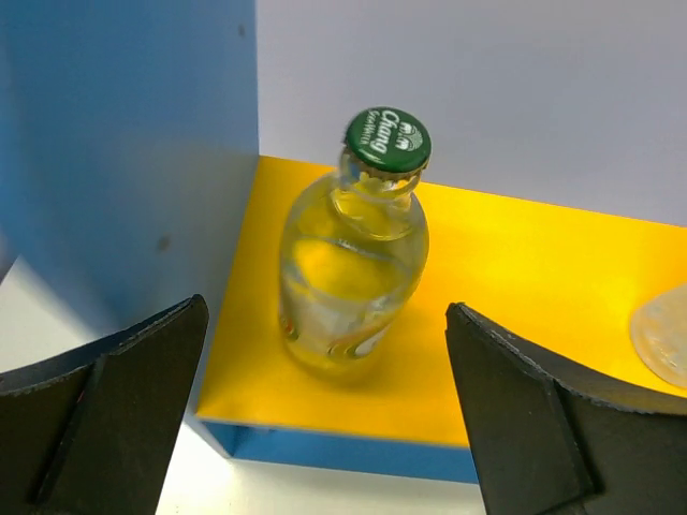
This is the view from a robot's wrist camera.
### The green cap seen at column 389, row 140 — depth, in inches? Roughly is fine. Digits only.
5

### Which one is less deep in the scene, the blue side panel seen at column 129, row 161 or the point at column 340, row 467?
blue side panel seen at column 129, row 161

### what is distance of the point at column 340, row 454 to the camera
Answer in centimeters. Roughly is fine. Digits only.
48

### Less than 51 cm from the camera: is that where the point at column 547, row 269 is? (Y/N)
Y

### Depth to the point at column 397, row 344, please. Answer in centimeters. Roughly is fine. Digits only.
28

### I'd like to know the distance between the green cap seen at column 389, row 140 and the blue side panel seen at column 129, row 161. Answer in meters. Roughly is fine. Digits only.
0.08

